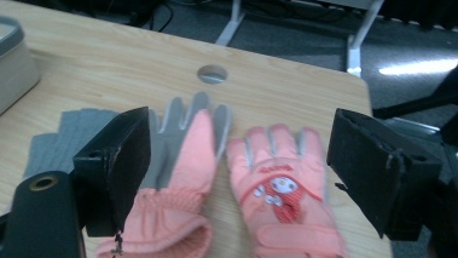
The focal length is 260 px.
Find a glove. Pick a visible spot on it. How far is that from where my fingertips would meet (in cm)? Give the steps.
Where the fingertips would meet: pixel (234, 127), depth ≈ 11.2 cm
Glove: pixel (274, 164), depth ≈ 27.0 cm
Ahead = object depth - fingertip depth = 27.0 - 11.2 = 15.8 cm
Right of the fingertips ≈ 5.4 cm
Down from the fingertips ≈ 4.7 cm
Distance = sqrt(ahead^2 + right^2 + down^2) = sqrt(15.8^2 + 5.4^2 + 4.7^2) = 17.3 cm
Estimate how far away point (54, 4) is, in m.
1.59
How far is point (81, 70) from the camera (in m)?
0.43
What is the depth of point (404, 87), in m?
1.35
